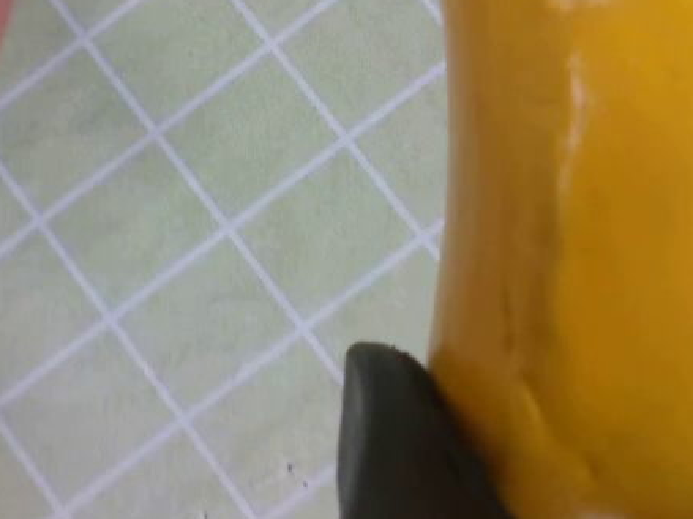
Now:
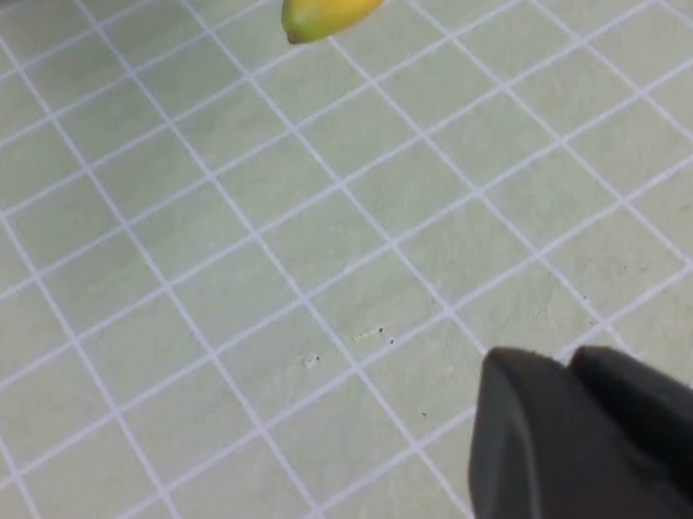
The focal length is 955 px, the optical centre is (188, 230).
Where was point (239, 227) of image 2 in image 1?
[86, 308]
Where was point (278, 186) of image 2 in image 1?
[139, 237]
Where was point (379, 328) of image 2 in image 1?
[288, 465]
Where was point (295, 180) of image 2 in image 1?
[163, 224]
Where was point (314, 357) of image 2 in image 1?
[201, 512]
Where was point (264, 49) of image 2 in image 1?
out of view
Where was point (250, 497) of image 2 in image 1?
out of view
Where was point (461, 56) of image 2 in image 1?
out of view
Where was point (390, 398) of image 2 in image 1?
out of view
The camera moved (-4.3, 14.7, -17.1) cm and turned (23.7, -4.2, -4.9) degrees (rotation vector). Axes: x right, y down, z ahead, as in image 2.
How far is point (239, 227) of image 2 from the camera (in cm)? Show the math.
Match in image 1: (86, 308)
Lens distortion: small
Corrected for the turn = (86, 308) rotated by (-23.7, 4.2, 4.9) degrees = (123, 736)
Disparity in y = 736 - 227 = 509 px
Pixels from centre = 736 - 230 = 506 px
Depth = (focal length * move down - pixels from centre * move ahead) / disparity = (955 * 14.7 - 506 * (-17.1)) / 509 = (14038.5 - (-8652.6)) / 509 = 22691.1 / 509 = 44.6 cm
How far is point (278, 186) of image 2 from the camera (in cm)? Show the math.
Match in image 1: (139, 237)
Lens distortion: small
Corrected for the turn = (139, 237) rotated by (-23.7, 4.2, 4.9) degrees = (190, 655)
Disparity in y = 655 - 186 = 469 px
Pixels from centre = 655 - 230 = 425 px
Depth = (focal length * move down - pixels from centre * move ahead) / disparity = (955 * 14.7 - 425 * (-17.1)) / 469 = (14038.5 - (-7267.5)) / 469 = 21306 / 469 = 45.4 cm
